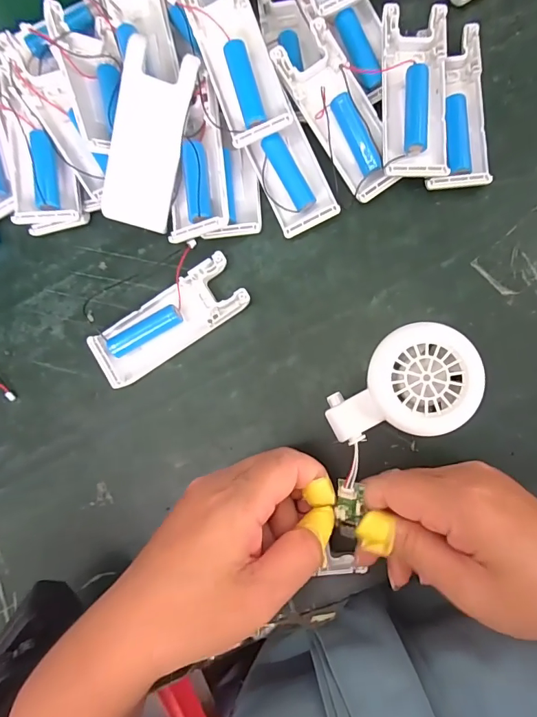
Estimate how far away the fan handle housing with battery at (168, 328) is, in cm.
27.9
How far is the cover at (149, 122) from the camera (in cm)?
25.8
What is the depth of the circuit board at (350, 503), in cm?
23.2
